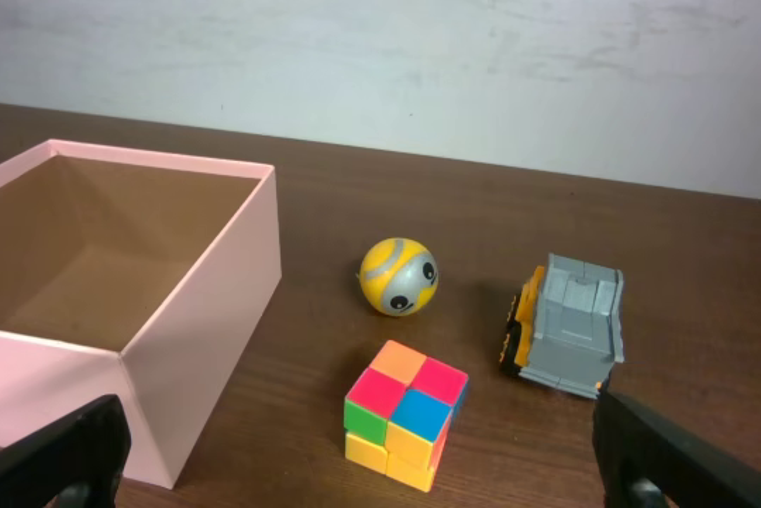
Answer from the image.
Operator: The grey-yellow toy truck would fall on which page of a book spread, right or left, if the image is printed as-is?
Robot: right
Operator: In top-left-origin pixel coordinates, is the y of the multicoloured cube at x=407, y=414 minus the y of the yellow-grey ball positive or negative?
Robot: positive
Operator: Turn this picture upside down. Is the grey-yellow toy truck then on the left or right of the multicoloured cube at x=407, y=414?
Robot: left
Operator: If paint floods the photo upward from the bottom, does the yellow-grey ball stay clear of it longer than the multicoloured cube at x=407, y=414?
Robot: yes
